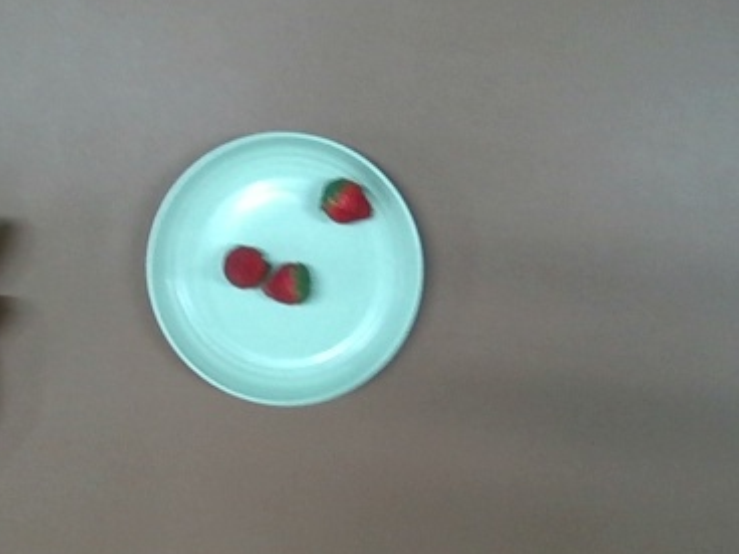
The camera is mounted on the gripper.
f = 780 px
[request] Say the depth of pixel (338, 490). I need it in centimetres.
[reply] Estimated at 60.9 cm.
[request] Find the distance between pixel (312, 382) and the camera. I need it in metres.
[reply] 0.582 m, roughly.
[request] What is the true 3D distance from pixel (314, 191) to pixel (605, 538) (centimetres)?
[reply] Close to 35.8 cm.
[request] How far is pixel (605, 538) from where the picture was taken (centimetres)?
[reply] It's 62.5 cm away.
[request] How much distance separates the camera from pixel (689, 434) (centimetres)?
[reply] 61.7 cm, roughly.
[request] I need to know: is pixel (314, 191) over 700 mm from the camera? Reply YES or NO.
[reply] NO.
